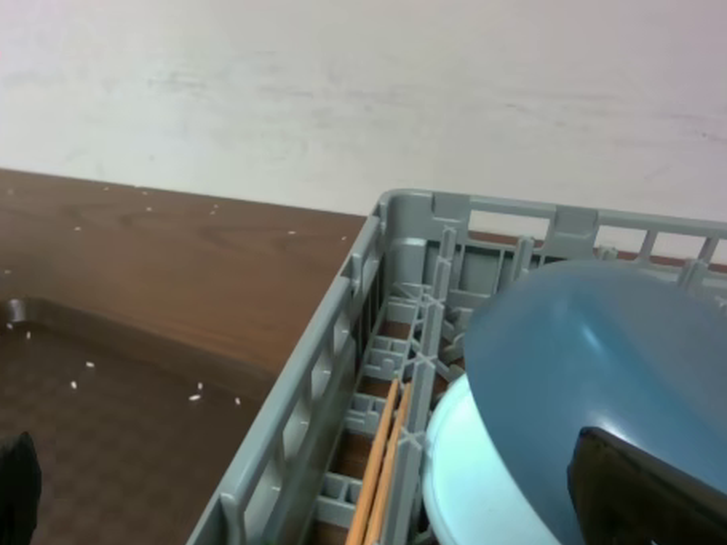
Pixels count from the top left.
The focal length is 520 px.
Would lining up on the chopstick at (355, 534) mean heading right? yes
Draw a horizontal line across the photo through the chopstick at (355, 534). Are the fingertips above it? Yes.
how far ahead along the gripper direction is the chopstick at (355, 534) 11 centimetres.
